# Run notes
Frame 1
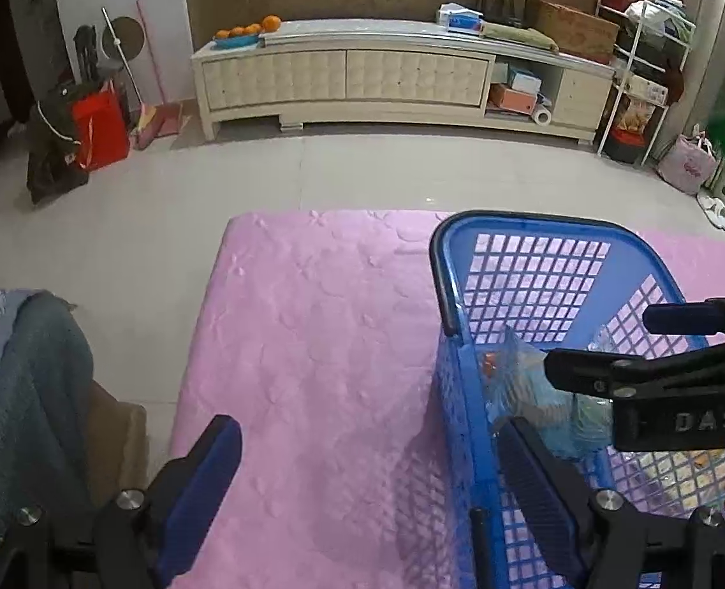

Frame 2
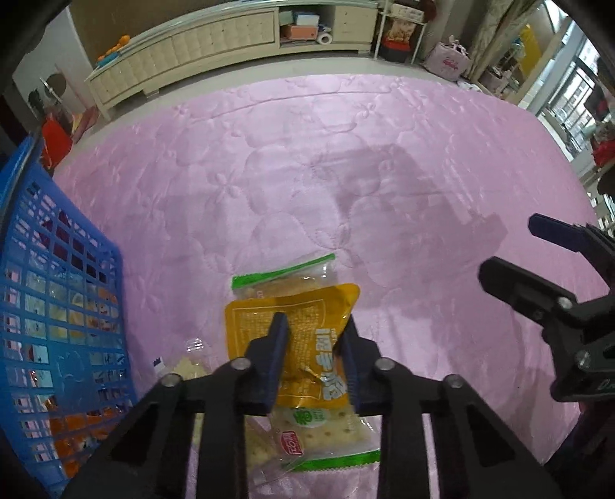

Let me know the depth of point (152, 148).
Depth: 7.7 inches.
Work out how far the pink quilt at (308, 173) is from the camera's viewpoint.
It's about 7.3 inches away.
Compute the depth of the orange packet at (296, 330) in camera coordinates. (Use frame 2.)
It's roughly 4.5 inches from the lens.
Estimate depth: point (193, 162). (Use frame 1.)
52.3 inches.
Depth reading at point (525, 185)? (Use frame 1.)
Depth: 49.9 inches.
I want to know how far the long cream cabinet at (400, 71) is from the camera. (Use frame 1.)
Roughly 50.4 inches from the viewpoint.
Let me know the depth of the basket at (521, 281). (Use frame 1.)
I'd say 10.8 inches.
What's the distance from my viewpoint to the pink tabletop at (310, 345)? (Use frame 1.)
Looks like 12.7 inches.
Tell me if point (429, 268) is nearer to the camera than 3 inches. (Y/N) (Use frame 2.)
N.
